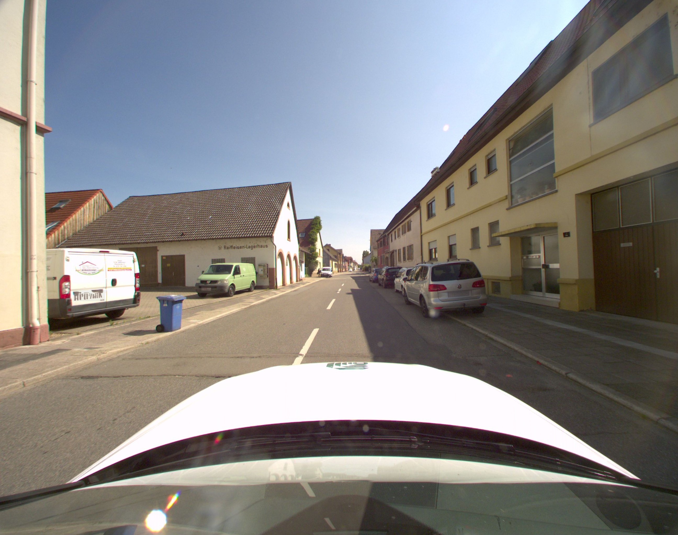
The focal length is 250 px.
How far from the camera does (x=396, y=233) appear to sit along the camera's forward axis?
99.6ft

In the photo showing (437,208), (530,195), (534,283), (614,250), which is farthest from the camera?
(437,208)

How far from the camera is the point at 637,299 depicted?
5.93 metres

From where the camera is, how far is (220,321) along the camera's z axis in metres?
8.01

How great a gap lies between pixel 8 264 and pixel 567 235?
13136 mm

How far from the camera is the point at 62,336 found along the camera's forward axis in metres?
5.71

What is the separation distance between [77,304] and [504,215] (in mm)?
14242

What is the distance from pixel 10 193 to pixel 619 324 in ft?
42.1

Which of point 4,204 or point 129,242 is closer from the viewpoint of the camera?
point 4,204

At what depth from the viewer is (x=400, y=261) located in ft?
92.6

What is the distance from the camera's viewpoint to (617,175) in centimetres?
588

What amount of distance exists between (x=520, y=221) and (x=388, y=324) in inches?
252

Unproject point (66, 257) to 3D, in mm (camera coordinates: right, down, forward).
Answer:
(-7295, -217, 6684)

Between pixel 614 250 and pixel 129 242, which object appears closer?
pixel 614 250

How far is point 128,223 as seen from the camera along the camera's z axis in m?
23.3

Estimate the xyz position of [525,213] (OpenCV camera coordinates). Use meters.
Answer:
(6.34, -1.82, 8.83)

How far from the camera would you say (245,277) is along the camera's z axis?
16.2 metres

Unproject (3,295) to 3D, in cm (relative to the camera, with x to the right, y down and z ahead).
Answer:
(-650, 55, 484)

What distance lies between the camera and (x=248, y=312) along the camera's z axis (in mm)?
9557

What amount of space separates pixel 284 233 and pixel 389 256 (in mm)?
16904

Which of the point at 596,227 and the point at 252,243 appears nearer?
the point at 596,227

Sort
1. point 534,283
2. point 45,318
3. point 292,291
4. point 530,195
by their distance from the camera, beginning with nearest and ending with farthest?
point 45,318 < point 530,195 < point 534,283 < point 292,291

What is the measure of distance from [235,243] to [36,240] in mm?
14973
